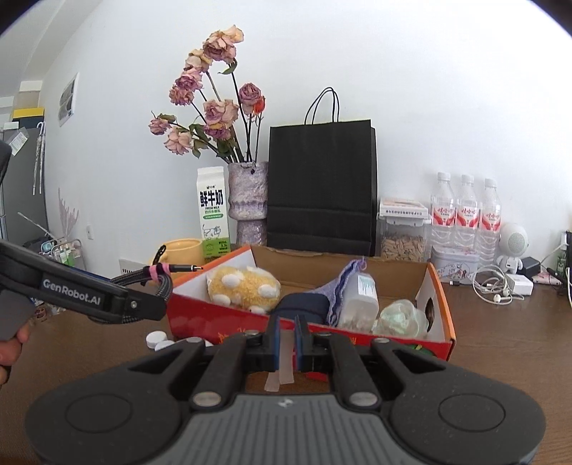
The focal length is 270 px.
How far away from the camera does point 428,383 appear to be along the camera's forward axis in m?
0.056

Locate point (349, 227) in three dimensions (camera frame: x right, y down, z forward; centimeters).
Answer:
(13.5, -6.7, 56.4)

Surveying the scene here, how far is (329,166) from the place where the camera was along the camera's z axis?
0.552 metres

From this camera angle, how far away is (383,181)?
60.7 centimetres

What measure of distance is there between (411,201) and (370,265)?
0.256 meters

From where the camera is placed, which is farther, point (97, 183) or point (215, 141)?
point (97, 183)

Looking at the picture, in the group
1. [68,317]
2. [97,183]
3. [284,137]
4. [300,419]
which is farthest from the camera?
[97,183]

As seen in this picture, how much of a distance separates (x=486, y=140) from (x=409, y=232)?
330 mm

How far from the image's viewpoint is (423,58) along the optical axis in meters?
0.461

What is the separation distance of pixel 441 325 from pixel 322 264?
0.813ft

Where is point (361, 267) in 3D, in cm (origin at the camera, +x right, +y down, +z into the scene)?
(9.7, 1.2, 33.8)

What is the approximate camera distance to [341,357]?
3.05 inches

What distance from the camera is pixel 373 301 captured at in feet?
0.944

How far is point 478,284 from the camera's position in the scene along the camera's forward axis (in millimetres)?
439

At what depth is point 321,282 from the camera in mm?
462

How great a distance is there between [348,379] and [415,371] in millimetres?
25

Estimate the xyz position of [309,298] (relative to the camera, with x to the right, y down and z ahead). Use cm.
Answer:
(3.2, 5.6, 36.7)

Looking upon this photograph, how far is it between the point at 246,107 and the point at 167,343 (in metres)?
0.496

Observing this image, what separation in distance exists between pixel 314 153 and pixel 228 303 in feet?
1.280

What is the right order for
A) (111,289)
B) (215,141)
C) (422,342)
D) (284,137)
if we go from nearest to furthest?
(111,289)
(422,342)
(284,137)
(215,141)

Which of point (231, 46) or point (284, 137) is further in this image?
point (284, 137)

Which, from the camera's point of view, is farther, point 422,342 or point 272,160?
point 272,160

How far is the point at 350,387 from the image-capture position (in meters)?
0.060
